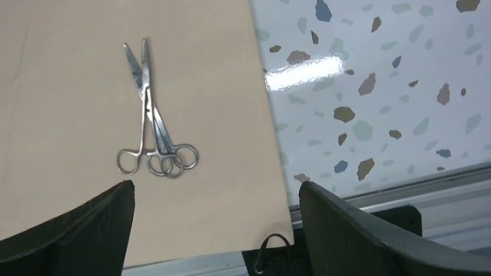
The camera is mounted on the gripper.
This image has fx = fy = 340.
what's the side-to-side gap from the fingers to the scissors
Answer: left: 1.9 in
By how much should the gripper move forward to bring its tips level with the scissors?
Answer: around 5.3 in
